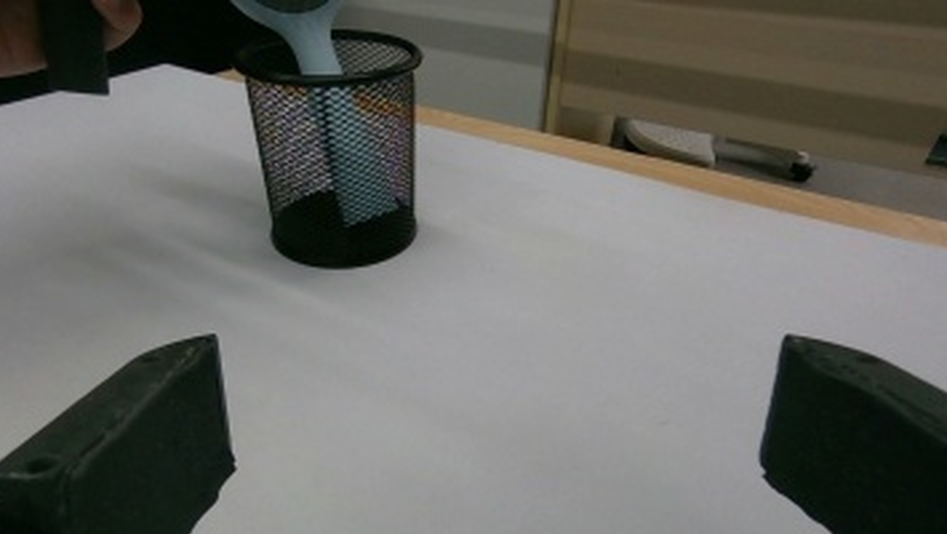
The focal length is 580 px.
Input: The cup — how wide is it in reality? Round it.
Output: about 8cm
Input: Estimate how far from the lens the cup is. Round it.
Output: about 28cm
